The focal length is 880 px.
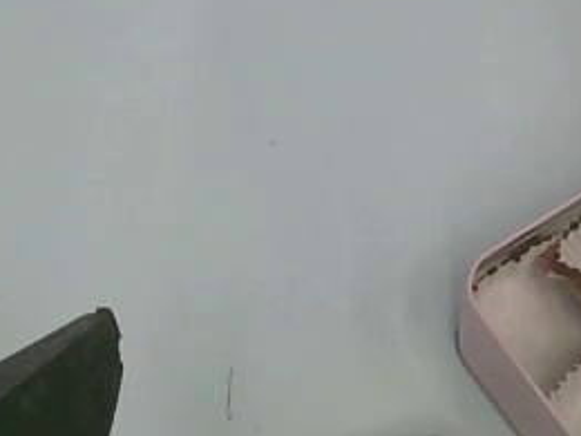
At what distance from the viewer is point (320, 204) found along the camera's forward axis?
452mm

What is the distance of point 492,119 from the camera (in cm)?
47.1

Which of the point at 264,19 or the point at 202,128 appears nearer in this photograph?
the point at 202,128

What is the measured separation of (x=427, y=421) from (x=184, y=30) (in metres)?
0.28

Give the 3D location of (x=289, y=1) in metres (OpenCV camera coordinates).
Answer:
(0.000, -0.133, 0.539)

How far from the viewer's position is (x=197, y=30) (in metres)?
0.53

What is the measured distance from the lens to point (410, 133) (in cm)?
47.2

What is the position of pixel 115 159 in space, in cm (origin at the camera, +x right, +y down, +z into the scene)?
(-9.3, -3.1, 48.3)

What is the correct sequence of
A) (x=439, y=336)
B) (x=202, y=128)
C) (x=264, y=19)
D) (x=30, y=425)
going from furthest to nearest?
(x=264, y=19) → (x=202, y=128) → (x=439, y=336) → (x=30, y=425)

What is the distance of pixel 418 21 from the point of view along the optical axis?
0.52 m

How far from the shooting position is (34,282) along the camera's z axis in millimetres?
445

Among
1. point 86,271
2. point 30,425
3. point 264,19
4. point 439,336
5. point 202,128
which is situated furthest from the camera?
point 264,19

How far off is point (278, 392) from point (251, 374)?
0.051ft

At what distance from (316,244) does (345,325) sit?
1.87 inches

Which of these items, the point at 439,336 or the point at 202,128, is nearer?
the point at 439,336

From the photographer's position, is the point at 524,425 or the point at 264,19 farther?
the point at 264,19

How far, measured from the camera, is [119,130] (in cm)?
49.4

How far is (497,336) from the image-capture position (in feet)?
1.12

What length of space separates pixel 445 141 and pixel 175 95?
156mm

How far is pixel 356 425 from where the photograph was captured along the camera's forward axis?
1.262 ft

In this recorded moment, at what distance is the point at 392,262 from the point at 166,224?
0.386 feet

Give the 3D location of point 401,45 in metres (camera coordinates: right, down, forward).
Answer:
(0.065, -0.100, 0.508)

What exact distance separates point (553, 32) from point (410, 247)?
0.17 m
